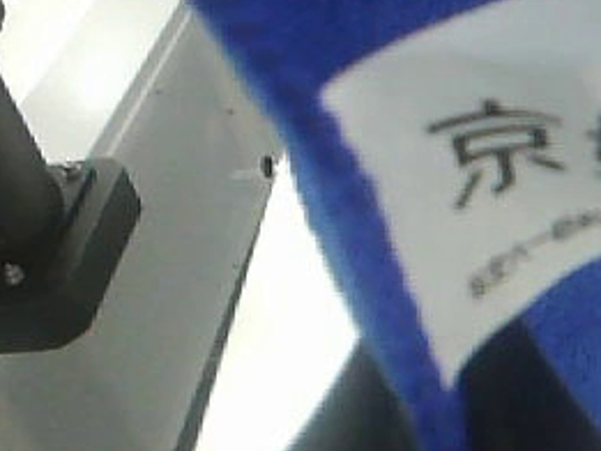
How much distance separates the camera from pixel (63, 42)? The distance between the camera and pixel (63, 42) comes out to 1.213 m.
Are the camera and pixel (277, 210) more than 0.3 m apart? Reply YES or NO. YES
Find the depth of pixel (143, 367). The camera sees pixel (143, 367) at a depth of 1.176 m.
